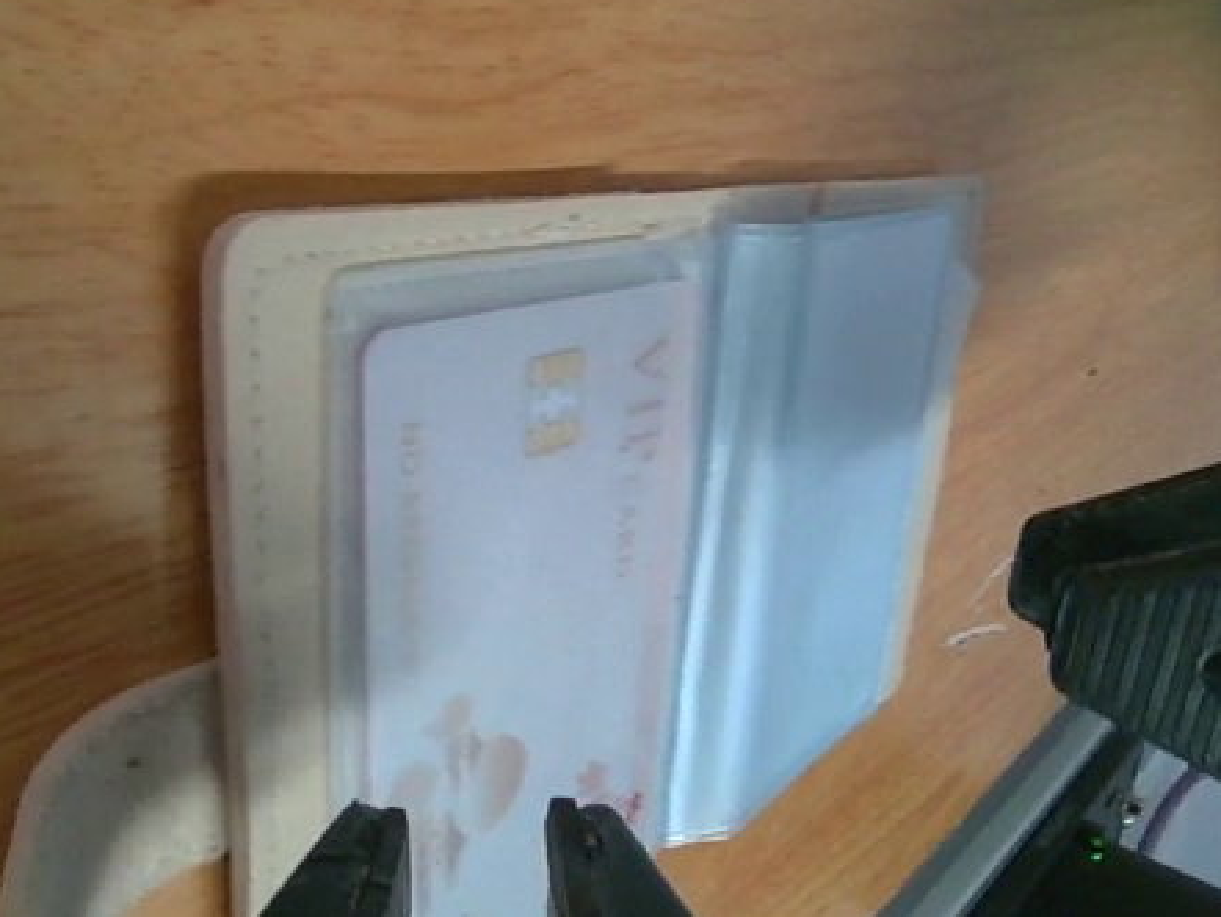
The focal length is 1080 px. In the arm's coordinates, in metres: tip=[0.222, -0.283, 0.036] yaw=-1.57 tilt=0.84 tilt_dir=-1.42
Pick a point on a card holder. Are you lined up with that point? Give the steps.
Card holder: at (631, 592)
Where the gripper would land if it went straight down: (320, 764)
Gap right in the image ~ 0.049 m
Gap up in the image ~ 0.003 m
Image right, in the arm's axes = (cos(yaw), sin(yaw)) = (cos(-1.57), sin(-1.57)) = (0.001, -1.000)
Image up, in the arm's axes = (-sin(yaw), cos(yaw)) = (1.000, 0.001)
Move = gap right * image right + gap up * image up = 0.049 * (0.001, -1.000) + 0.003 * (1.000, 0.001) = (0.003, -0.049) m
Target = tip + move = (0.222, -0.283) + (0.003, -0.049) = (0.225, -0.332) m
Distance to move = sqrt(0.003**2 + (-0.049)**2) = 0.049 m
Lined up (within 0.02 m)? 0.049 >= 0.02, so no
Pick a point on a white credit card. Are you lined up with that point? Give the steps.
White credit card: at (526, 432)
Where the gripper would land if it went straight down: (320, 764)
Gap right in the image ~ 0.028 m
Gap up in the image ~ 0.029 m
Image right, in the arm's axes = (cos(yaw), sin(yaw)) = (cos(-1.57), sin(-1.57)) = (0.001, -1.000)
Image up, in the arm's axes = (-sin(yaw), cos(yaw)) = (1.000, 0.001)
Move = gap right * image right + gap up * image up = 0.028 * (0.001, -1.000) + 0.029 * (1.000, 0.001) = (0.029, -0.028) m
Target = tip + move = (0.222, -0.283) + (0.029, -0.028) = (0.251, -0.311) m
Distance to move = sqrt(0.029**2 + (-0.028)**2) = 0.040 m
Lined up (within 0.02 m)? 0.040 >= 0.02, so no
